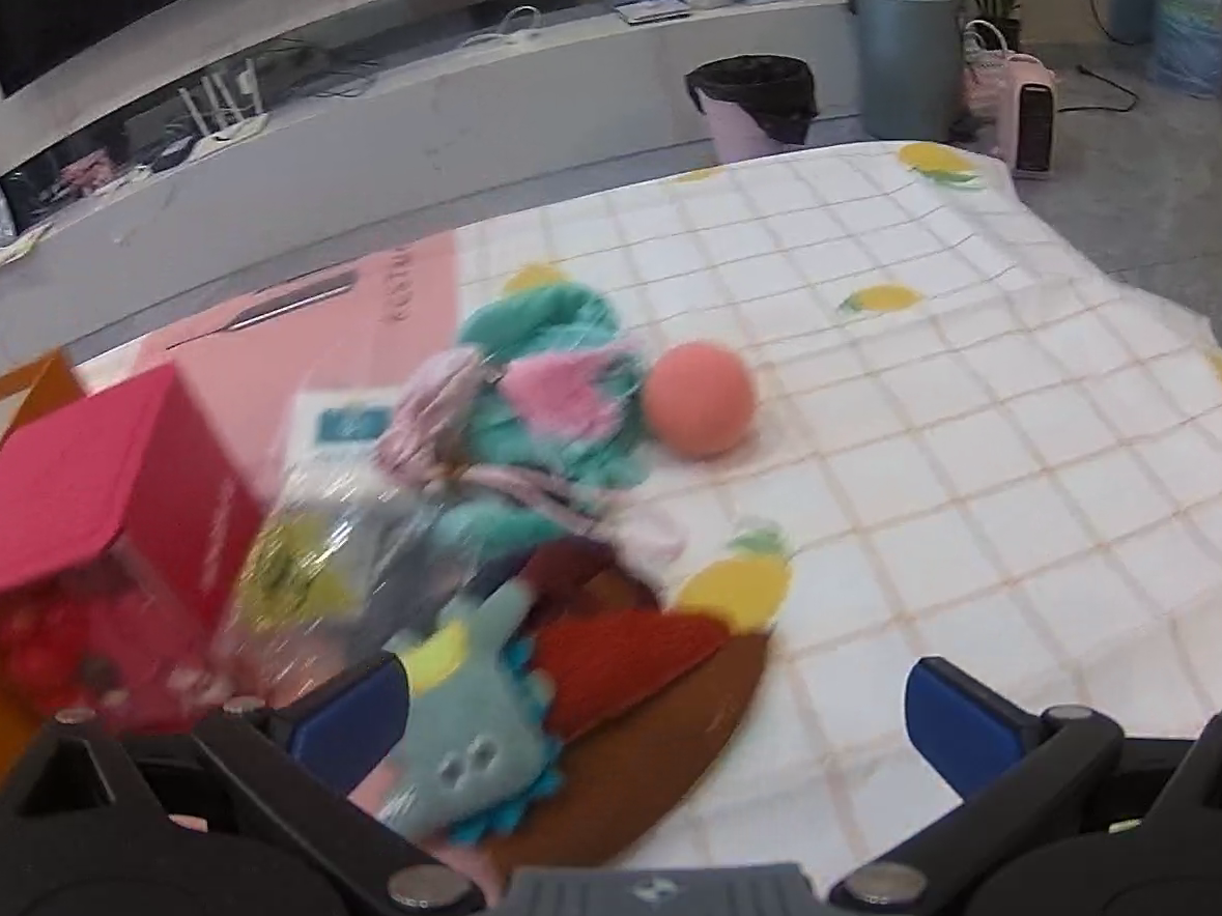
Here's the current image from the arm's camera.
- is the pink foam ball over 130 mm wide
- No.
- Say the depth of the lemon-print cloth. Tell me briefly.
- Looks like 338 mm.
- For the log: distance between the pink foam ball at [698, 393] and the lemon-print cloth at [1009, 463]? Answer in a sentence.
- I get 149 mm.
